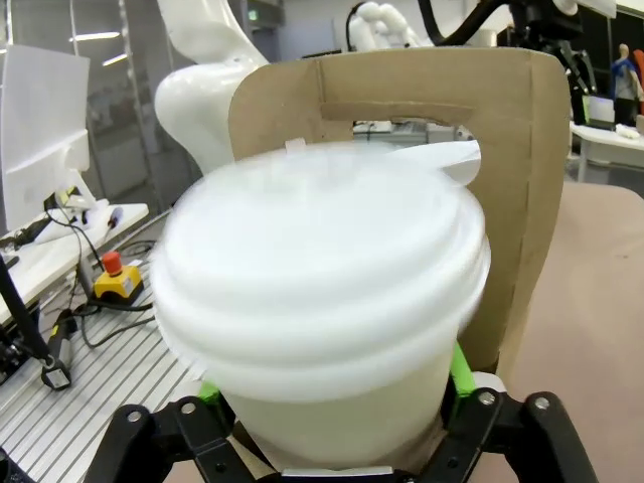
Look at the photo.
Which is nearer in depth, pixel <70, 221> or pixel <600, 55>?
Pixel <70, 221>.
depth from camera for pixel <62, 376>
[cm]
44.7 cm.
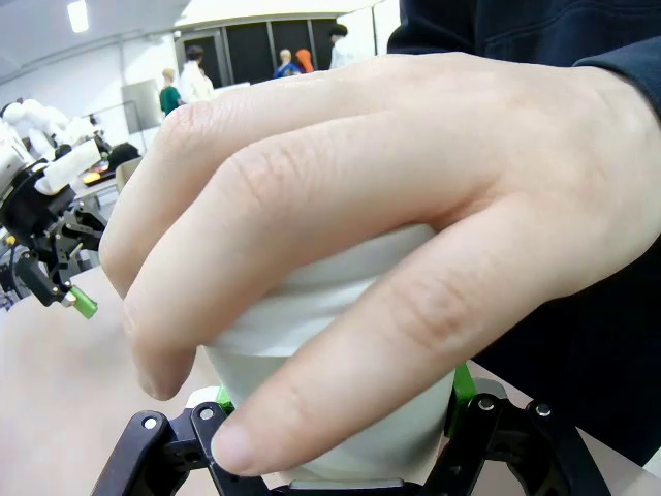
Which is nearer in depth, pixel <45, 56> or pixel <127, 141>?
Pixel <45, 56>.
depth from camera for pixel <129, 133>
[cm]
542.1 cm.
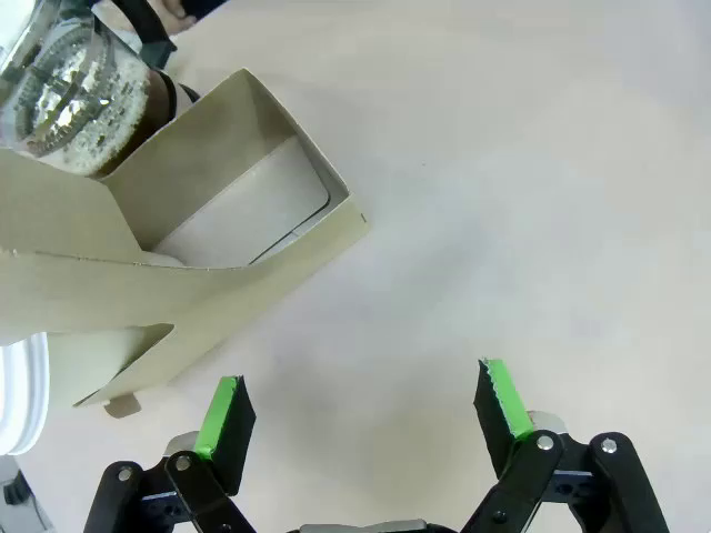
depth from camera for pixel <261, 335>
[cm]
25.5 cm.
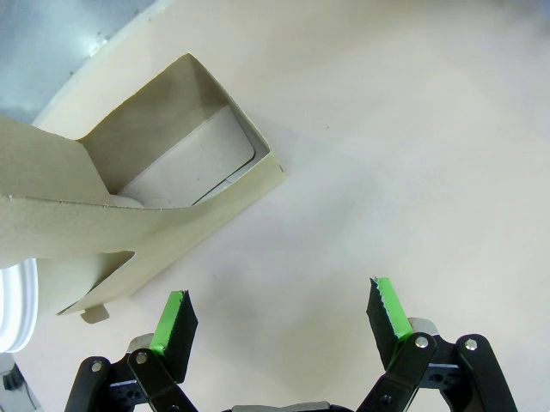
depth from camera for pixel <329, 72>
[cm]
25.0 cm.
